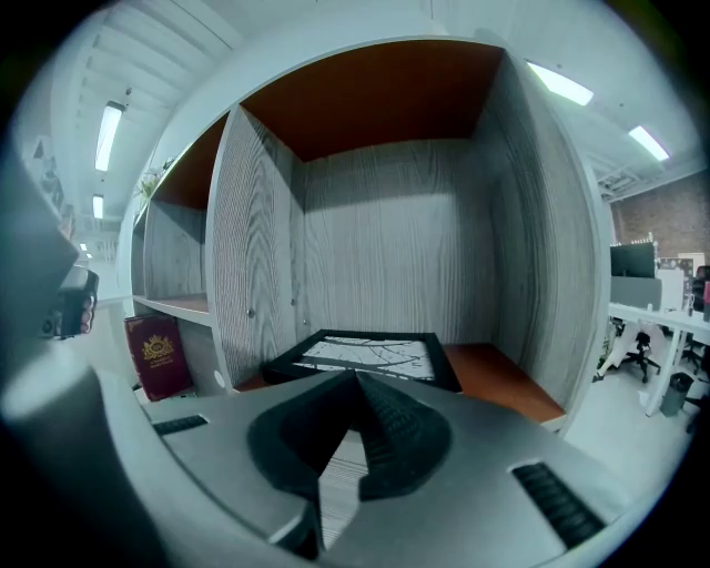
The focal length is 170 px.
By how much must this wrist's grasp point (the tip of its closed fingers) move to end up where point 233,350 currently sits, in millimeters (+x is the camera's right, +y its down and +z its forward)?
(-92, 2, 7)

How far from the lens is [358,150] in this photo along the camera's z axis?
19.3cm

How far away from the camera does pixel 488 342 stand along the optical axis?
162 millimetres

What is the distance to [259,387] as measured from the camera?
0.371 feet

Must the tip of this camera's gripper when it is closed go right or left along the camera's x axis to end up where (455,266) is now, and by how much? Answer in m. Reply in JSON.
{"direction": "right", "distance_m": 0.124}

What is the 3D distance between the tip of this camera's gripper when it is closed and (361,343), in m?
0.080

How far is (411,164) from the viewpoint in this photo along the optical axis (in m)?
0.178

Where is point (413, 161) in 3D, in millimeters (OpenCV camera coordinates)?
(74, -154, 177)

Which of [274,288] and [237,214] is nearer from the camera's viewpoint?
[237,214]

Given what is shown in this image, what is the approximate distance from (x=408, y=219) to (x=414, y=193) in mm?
33

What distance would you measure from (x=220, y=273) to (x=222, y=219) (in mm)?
44

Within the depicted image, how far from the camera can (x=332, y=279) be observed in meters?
0.218

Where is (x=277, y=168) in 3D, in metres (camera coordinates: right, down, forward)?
(-0.091, -0.137, 0.165)

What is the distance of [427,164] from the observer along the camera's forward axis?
0.172 m

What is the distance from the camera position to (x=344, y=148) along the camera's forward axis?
0.192m

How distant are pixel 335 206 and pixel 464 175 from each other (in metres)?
0.169

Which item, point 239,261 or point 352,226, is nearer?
point 239,261

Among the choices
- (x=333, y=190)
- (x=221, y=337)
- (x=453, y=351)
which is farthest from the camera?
(x=333, y=190)

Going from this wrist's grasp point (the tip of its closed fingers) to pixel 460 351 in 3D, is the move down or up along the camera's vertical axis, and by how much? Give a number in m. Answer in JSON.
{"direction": "down", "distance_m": 0.023}

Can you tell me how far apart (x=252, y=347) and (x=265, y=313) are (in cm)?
3.6

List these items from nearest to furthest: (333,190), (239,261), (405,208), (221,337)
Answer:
(221,337)
(239,261)
(405,208)
(333,190)

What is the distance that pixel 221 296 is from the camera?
108 millimetres

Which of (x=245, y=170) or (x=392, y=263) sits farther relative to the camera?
(x=392, y=263)

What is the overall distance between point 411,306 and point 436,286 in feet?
0.126

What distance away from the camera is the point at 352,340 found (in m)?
0.194

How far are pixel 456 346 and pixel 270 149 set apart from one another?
31.7 centimetres

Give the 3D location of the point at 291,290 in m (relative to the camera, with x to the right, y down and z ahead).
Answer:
(-0.077, 0.008, 0.195)
